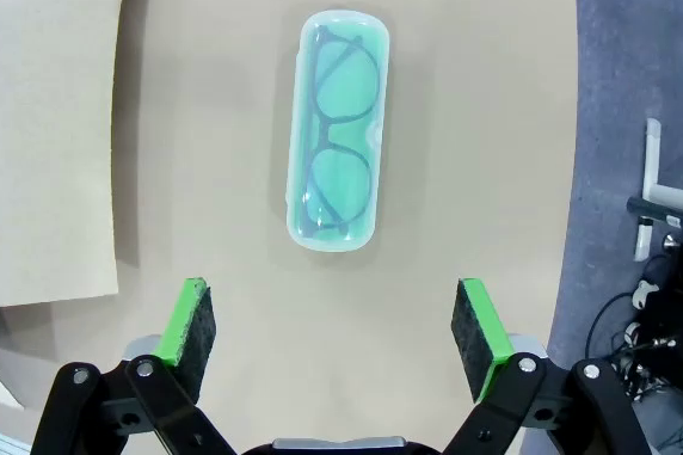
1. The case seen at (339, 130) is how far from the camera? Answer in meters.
Maybe 0.280 m.
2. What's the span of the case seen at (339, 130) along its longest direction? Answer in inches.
around 6.5 in
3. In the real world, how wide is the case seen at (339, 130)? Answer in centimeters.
It's about 6.1 cm across.
